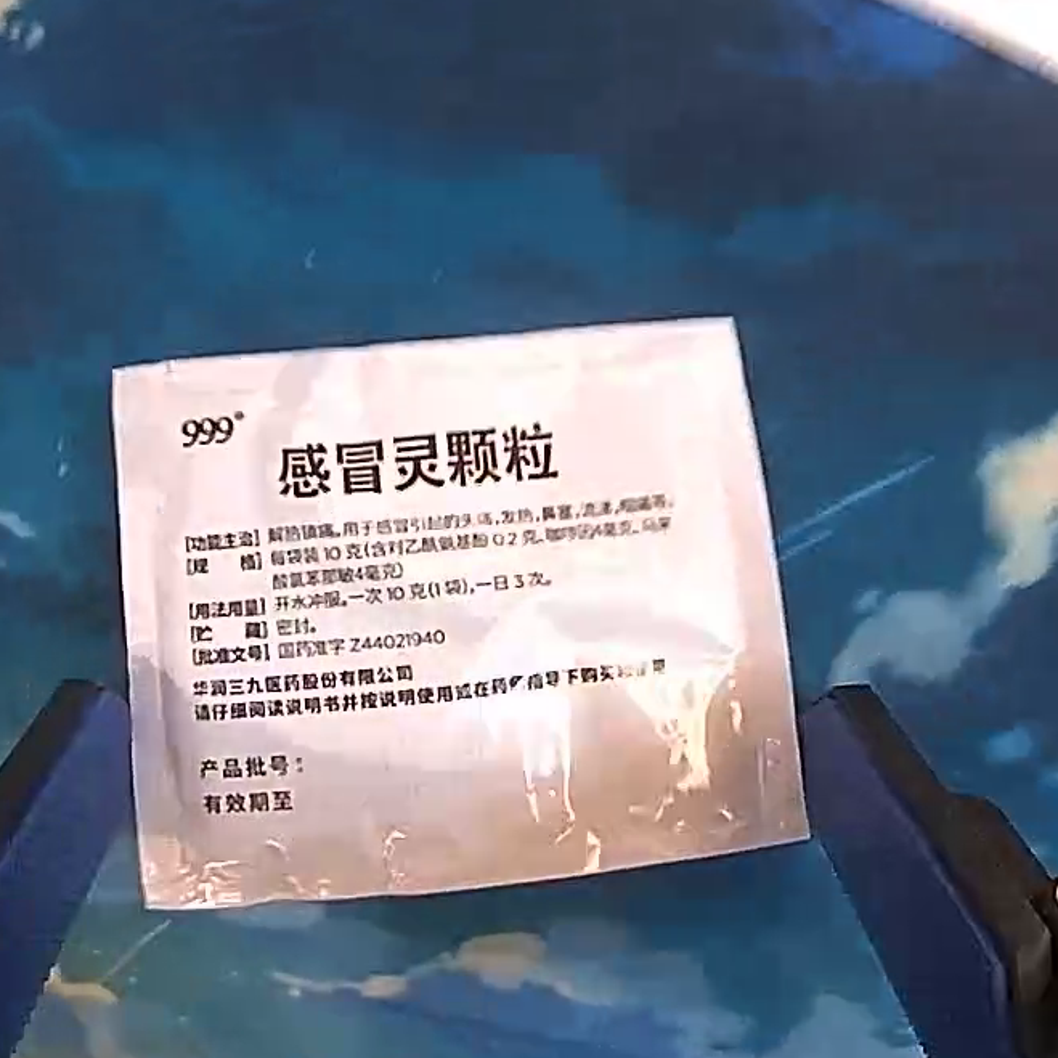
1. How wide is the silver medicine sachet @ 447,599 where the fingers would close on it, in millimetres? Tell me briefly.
The breadth of the silver medicine sachet @ 447,599 is about 106 mm.
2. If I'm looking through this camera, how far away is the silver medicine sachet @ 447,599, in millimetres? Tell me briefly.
The camera is separated from the silver medicine sachet @ 447,599 by 153 mm.
